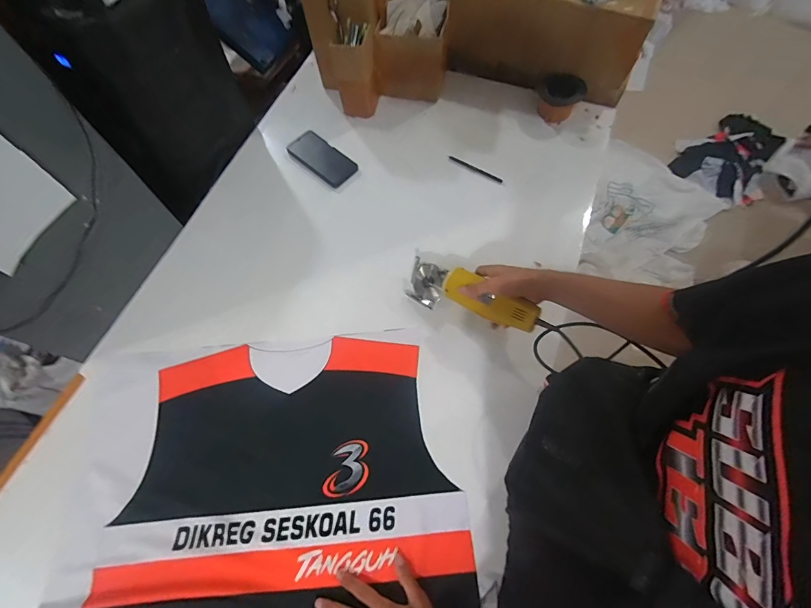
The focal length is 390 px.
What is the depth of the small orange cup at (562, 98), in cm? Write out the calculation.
Edges: (559, 73), (559, 124)
Physical size across the view ≈ 12.1 cm
Size in the image = 124 − 73 = 51 px
Depth = focal length × physical size ÷ size in the image = 390 × 12.1 ÷ 51 = 92.5 cm
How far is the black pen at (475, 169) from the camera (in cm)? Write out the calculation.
Edges: (448, 157), (502, 182)
Physical size across the view ≈ 13.8 cm
Size in the image = √((502 − 448)² + (182 − 157)²) = 60 px
Depth = focal length × physical size ÷ size in the image = 390 × 13.8 ÷ 60 = 89.7 cm
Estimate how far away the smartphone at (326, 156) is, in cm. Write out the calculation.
Edges: (295, 139), (348, 179)
Physical size across the view ≈ 15.3 cm
Size in the image = √((348 − 295)² + (179 − 139)²) = 66 px
Depth = focal length × physical size ÷ size in the image = 390 × 15.3 ÷ 66 = 90.4 cm
